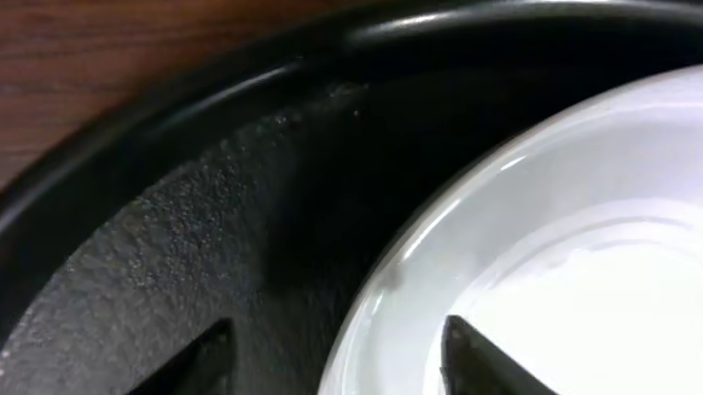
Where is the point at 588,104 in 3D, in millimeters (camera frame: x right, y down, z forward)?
(59, -23, 99)

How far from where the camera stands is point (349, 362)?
0.12 metres

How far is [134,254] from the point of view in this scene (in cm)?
9.9

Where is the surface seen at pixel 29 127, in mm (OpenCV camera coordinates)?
(-76, -17, 90)

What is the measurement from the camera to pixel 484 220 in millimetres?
108

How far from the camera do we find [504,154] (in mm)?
100

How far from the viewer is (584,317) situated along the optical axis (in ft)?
0.41

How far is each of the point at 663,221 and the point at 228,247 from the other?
0.13 metres

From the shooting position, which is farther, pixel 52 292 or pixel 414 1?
pixel 52 292

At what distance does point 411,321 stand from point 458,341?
33 millimetres

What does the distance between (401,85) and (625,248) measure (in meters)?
0.09

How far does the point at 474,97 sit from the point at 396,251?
44 millimetres

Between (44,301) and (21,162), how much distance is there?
0.04 metres

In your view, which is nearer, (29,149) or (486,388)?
(486,388)

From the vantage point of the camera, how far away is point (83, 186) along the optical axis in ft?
0.27

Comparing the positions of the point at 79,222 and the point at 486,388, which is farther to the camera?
the point at 79,222

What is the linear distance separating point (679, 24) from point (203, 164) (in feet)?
0.37

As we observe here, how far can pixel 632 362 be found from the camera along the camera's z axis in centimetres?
13.7

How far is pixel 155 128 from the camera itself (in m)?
0.08

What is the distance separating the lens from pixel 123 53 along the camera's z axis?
0.09 metres

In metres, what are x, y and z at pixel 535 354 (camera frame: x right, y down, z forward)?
(0.060, 0.051, 0.127)
